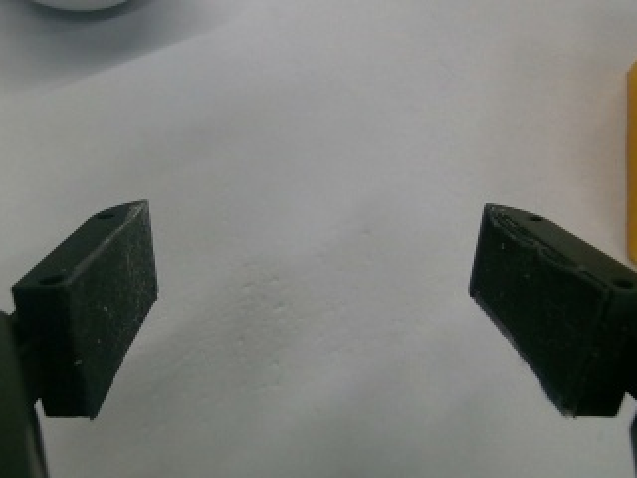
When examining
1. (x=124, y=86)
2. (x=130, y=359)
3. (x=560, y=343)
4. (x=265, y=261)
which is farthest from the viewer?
(x=124, y=86)

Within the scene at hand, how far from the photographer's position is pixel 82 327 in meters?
0.070

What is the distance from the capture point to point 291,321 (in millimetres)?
138

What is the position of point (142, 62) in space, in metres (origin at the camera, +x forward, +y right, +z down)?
(0.174, -0.073, -0.073)

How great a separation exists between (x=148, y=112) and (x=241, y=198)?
5.3cm

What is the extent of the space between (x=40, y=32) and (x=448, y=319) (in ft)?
0.650

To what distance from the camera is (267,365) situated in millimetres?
131

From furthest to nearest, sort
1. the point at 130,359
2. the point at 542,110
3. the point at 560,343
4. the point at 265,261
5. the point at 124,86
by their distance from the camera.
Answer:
the point at 542,110
the point at 124,86
the point at 265,261
the point at 130,359
the point at 560,343

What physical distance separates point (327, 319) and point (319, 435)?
3.4 cm

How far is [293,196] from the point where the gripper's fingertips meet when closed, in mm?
52

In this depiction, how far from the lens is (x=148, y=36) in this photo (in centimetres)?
18.1

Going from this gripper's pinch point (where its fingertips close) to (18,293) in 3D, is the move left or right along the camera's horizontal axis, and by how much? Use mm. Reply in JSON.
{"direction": "left", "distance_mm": 44}

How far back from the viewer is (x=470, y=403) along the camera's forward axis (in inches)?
5.38

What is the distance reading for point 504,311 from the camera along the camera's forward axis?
95mm

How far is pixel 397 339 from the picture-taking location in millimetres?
141

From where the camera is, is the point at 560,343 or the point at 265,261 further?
the point at 265,261

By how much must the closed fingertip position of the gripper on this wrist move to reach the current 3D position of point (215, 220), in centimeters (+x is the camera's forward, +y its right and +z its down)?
(4.1, -3.3, -0.2)

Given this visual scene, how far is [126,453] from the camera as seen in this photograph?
0.377ft

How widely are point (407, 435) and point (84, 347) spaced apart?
9.7 centimetres

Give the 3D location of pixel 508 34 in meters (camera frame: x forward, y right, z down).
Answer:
(0.214, 0.091, -0.098)

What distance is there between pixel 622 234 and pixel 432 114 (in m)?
0.085

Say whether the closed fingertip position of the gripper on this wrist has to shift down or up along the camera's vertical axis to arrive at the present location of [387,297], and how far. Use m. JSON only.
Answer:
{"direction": "down", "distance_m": 0.024}

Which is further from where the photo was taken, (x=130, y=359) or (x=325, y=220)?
(x=325, y=220)

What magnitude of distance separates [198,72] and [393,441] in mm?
155

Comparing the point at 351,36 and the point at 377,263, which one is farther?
the point at 351,36

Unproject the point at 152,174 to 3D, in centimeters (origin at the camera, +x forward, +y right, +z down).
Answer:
(15.3, -6.0, -2.3)

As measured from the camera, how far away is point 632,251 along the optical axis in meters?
0.167
